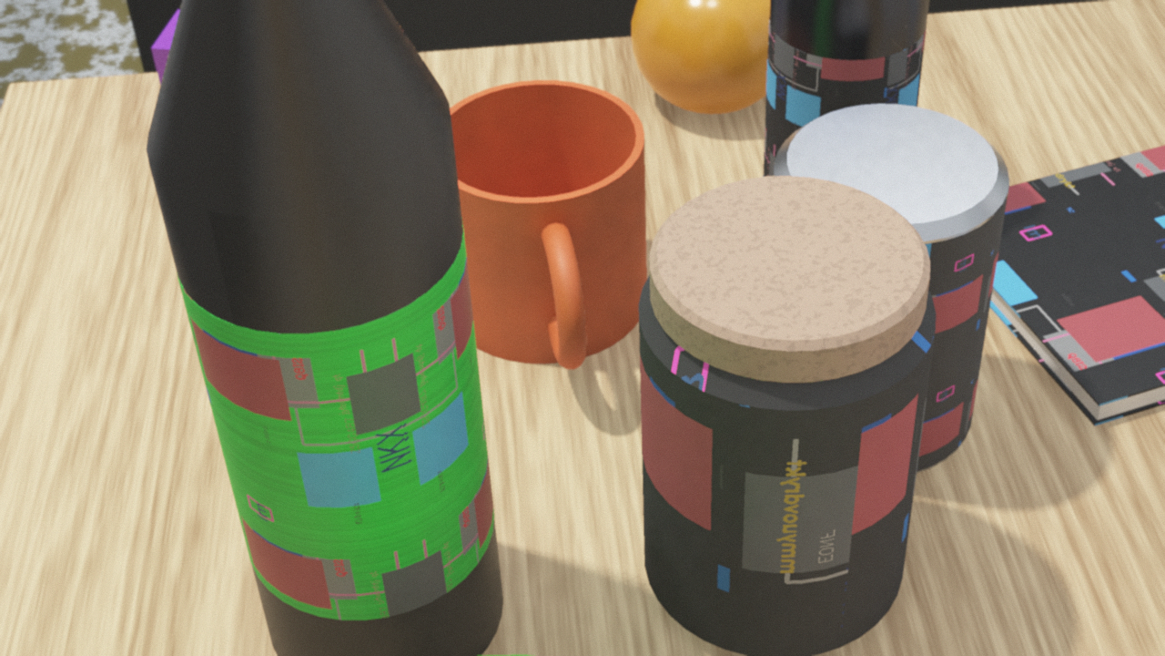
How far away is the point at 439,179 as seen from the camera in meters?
0.406

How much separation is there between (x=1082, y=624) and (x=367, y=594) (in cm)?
22.4

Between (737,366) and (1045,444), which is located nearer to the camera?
(737,366)

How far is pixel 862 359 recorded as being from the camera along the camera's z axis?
1.420 ft

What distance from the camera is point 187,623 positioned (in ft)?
1.743

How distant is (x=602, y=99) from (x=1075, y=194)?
201 mm

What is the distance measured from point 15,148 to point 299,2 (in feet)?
1.383

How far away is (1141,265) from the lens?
633mm

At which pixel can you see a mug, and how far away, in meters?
(552, 231), 0.571 meters

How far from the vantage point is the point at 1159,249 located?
0.640 m

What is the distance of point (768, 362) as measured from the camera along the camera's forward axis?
43.0 centimetres

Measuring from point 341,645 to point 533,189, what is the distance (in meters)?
0.235

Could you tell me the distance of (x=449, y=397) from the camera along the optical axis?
0.444 metres

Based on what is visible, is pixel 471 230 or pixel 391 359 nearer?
pixel 391 359

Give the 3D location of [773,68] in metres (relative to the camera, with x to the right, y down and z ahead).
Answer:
(0.072, -0.098, 0.620)

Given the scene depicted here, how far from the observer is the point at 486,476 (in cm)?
48.6

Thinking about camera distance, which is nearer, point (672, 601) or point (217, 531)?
point (672, 601)

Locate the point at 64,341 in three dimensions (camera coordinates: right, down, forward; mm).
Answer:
(-202, 5, 641)
